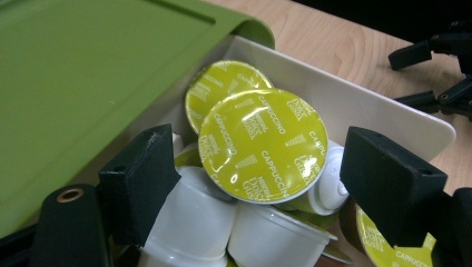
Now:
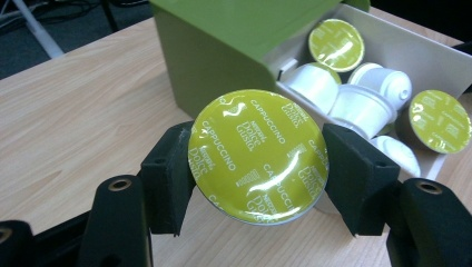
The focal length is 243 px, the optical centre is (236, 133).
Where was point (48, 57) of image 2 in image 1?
out of view
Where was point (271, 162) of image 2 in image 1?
moved
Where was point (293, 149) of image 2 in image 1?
moved
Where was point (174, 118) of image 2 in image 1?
hidden
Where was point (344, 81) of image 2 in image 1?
hidden
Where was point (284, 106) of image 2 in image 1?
moved
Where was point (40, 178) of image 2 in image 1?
out of view
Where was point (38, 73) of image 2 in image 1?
out of view
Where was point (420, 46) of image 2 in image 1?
[359, 99]
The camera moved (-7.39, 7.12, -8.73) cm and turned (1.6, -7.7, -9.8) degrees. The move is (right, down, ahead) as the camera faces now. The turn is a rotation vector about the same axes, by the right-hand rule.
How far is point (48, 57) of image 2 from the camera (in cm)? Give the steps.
Same point in image 1: out of view, so can't triangulate
Estimated depth ≈ 131.9 cm
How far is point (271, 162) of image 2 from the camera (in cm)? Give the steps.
Same point in image 1: it moved, so can't triangulate
Estimated depth ≈ 8.0 cm
